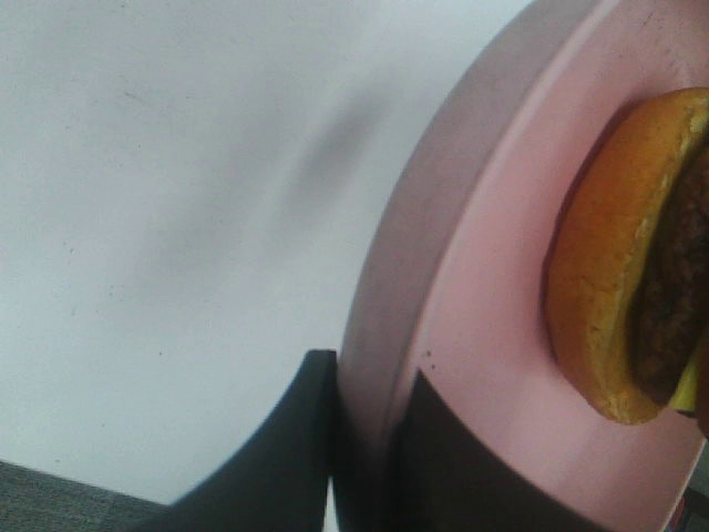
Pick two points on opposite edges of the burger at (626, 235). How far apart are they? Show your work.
Physical span: about 8.0 cm
Endpoints: (626, 114), (626, 423)
Apparent span = 423 - 114 = 309 px
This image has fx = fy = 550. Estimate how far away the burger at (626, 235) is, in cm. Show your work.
Depth = focal length * physical span / apparent span = 550 * 8.0 / 309 = 14.2 cm
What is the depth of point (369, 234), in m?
0.290
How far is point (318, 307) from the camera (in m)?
0.277
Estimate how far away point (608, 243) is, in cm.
13.4
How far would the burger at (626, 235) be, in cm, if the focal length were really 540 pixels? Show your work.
Depth = focal length * physical span / apparent span = 540 * 8.0 / 309 = 14.0 cm
